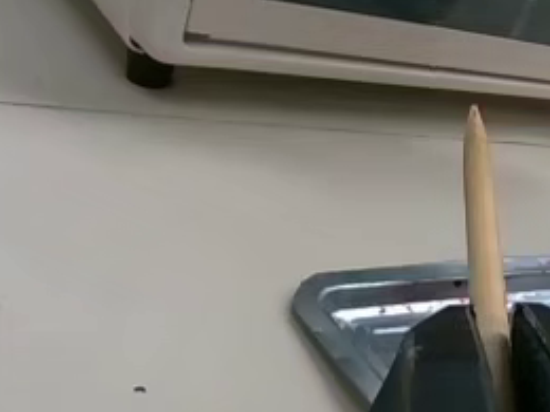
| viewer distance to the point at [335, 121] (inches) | 14.9 |
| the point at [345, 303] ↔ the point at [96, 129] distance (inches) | 4.6 |
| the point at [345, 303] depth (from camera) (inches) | 9.8 |
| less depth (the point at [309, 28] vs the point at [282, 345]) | point at [282, 345] |
